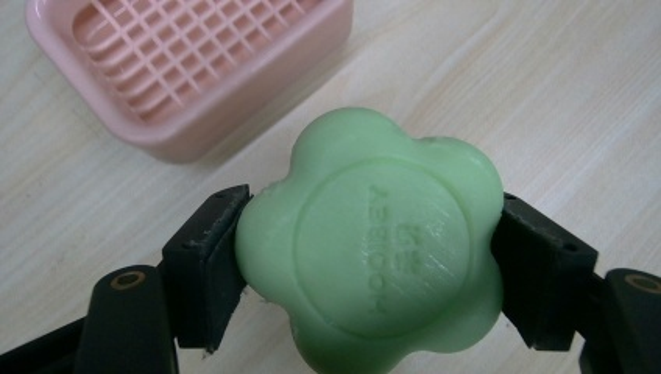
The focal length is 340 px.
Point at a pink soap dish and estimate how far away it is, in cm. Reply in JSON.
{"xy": [175, 66], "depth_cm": 14.8}
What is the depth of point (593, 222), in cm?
16.8
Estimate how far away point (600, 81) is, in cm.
17.5
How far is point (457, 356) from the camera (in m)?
0.16
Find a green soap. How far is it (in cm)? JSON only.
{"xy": [364, 234], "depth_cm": 7.0}
